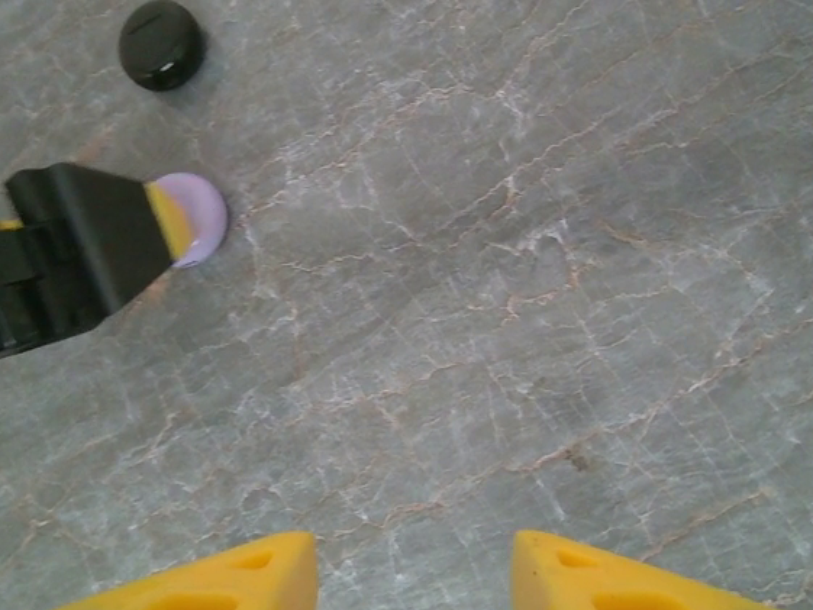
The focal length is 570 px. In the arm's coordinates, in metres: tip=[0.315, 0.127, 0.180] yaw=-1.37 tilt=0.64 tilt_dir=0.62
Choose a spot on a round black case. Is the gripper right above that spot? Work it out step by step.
Round black case: pixel (160, 44)
Going straight down, the gripper lands at: (522, 468)
Error right in the image ≈ -0.185 m
Error up in the image ≈ 0.224 m
Image right, in the arm's axes = (cos(yaw), sin(yaw)) = (cos(-1.37), sin(-1.37)) = (0.199, -0.980)
Image up, in the arm's axes = (-sin(yaw), cos(yaw)) = (0.980, 0.199)
Move = error right * image right + error up * image up = -0.185 * (0.199, -0.980) + 0.224 * (0.980, 0.199) = (0.183, 0.226) m
Target = tip + move = (0.315, 0.127) + (0.183, 0.226) = (0.498, 0.353) m
Distance to move = sqrt(0.183^2 + 0.226^2) = 0.291 m
Lined up (within 0.02 m)? 0.291 >= 0.02, so no
